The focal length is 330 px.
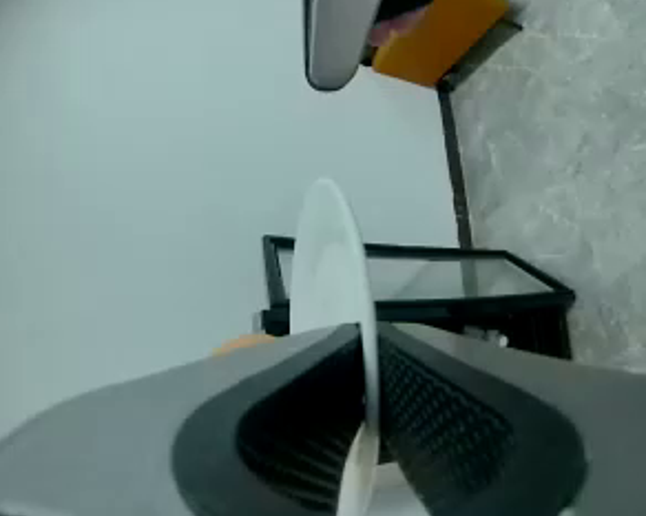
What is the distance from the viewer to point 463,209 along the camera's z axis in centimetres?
158.9

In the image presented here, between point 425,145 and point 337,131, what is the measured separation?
0.491 meters

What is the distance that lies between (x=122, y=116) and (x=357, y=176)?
1.001m

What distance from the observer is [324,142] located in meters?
1.390

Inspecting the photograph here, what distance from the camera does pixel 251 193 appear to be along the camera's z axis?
4.131ft

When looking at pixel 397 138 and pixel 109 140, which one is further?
pixel 397 138

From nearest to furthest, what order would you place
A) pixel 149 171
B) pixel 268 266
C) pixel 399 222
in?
pixel 268 266 → pixel 149 171 → pixel 399 222

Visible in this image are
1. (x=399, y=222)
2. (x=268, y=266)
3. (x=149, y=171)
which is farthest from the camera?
(x=399, y=222)

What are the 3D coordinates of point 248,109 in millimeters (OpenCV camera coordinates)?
(-323, -610, 1294)

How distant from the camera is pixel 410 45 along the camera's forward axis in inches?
52.47

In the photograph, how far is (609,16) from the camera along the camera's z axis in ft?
2.434

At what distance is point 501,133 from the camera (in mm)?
1341

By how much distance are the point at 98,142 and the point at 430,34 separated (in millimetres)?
1493

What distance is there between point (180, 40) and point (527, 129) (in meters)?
1.593

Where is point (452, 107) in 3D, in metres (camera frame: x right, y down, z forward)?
(0.735, -0.826, 1.659)

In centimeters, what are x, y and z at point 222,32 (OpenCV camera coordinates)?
(-49.6, -102.0, 129.0)

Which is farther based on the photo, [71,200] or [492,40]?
[492,40]

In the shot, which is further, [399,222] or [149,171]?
[399,222]

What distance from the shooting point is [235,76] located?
1.292 m

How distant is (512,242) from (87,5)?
2.224 meters

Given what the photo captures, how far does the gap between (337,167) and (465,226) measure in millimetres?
718

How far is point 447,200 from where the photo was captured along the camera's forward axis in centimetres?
157.4

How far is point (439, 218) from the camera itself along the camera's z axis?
1.540 metres
